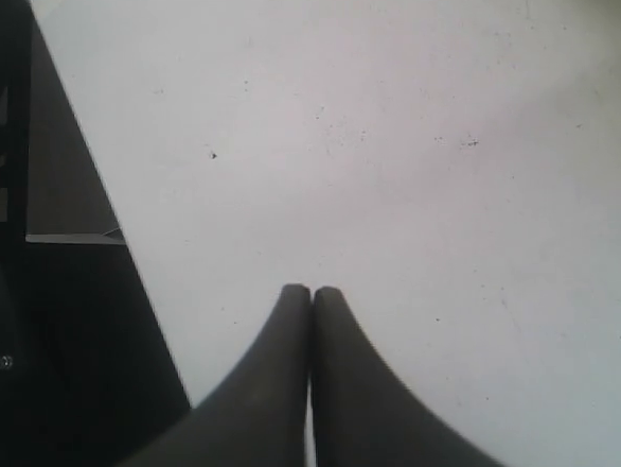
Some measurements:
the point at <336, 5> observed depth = 43.9 centimeters
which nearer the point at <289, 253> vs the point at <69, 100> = The point at <289, 253>
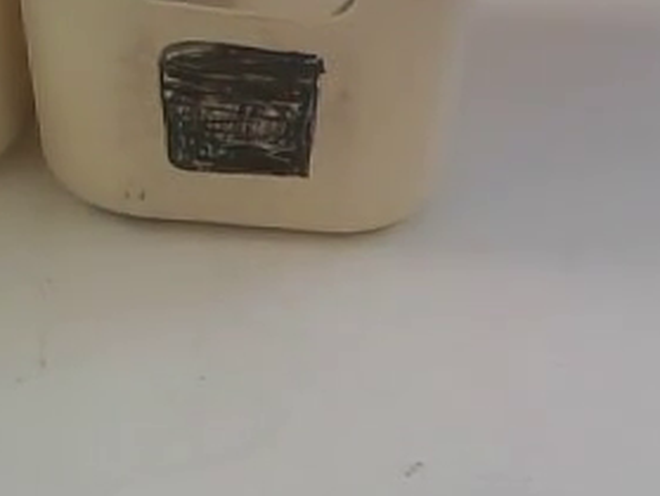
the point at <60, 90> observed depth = 41.9 centimeters
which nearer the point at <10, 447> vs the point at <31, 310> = The point at <10, 447>
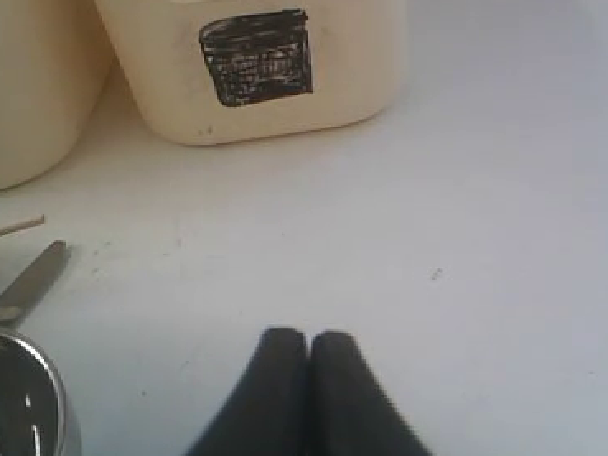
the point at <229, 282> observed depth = 38.5 centimeters
